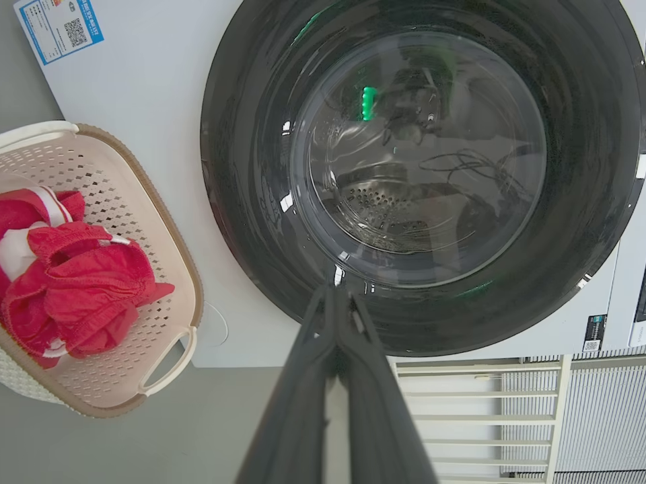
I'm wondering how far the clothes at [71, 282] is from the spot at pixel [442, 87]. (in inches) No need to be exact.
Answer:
16
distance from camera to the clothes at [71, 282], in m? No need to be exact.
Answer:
0.31
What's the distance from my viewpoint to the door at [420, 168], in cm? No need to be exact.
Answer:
38
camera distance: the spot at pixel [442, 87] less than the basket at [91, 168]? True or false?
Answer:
True
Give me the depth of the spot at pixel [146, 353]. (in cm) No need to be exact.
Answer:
43
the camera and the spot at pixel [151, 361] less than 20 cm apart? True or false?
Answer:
False
